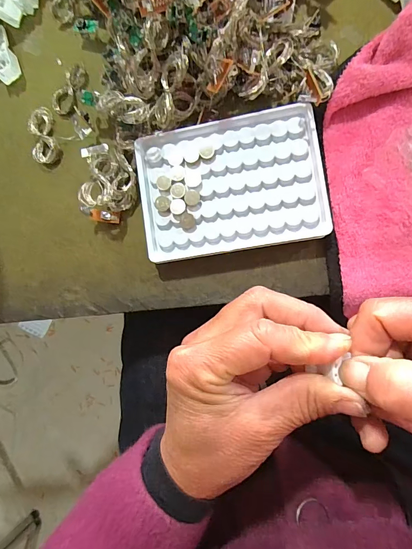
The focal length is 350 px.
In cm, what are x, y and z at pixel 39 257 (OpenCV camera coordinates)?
(-13.7, -1.4, 28.3)

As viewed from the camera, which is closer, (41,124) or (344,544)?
(344,544)

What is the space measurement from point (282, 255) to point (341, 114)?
0.108 meters

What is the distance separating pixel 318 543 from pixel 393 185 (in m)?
0.241

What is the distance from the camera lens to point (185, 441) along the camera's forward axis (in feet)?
0.582

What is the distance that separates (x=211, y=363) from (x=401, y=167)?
0.625ft

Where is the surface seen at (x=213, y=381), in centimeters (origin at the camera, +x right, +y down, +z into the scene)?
(0.4, 5.4, 17.4)

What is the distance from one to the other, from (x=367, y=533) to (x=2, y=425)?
1.136 m

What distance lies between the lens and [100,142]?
282 mm

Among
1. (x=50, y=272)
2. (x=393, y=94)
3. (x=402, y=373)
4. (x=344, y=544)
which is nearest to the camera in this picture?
(x=402, y=373)

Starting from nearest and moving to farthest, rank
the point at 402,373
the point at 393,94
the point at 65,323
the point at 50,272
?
the point at 402,373, the point at 393,94, the point at 50,272, the point at 65,323

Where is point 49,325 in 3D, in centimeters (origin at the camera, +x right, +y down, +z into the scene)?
(-47.5, 15.5, 105.1)

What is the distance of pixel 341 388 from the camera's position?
6.92 inches

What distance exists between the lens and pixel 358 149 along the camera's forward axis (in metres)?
0.242

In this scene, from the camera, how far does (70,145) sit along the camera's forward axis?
0.932ft

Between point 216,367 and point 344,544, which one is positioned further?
point 344,544

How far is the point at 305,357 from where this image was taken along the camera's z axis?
173 millimetres

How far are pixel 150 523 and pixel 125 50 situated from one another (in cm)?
30.1

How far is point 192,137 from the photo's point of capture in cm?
25.2

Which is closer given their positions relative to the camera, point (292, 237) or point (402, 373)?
point (402, 373)

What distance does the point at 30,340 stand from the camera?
1056 millimetres

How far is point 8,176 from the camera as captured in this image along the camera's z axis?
0.955 feet

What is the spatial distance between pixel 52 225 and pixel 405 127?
276mm
